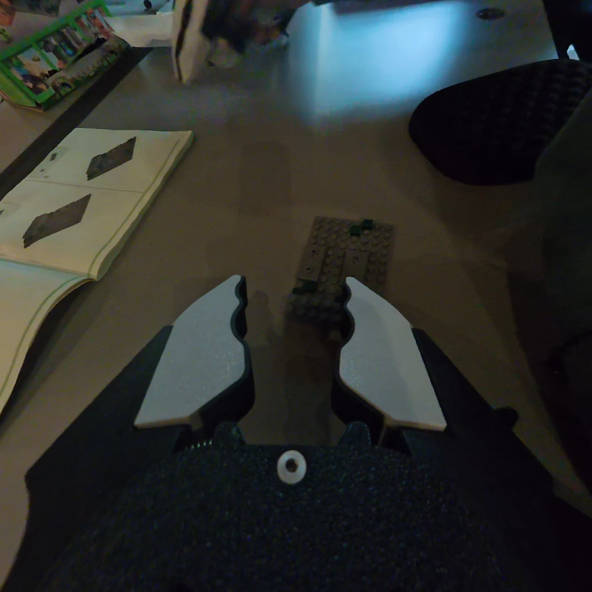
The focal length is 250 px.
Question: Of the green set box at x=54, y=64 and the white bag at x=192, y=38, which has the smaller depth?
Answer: the white bag

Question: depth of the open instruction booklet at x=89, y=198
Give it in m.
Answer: 0.259 meters

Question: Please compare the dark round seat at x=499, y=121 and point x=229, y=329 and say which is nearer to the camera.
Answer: point x=229, y=329

